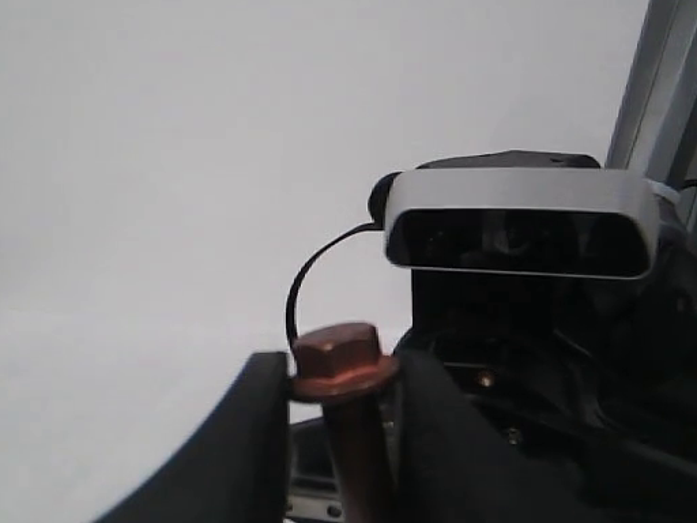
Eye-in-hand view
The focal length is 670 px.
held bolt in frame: yes
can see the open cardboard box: no
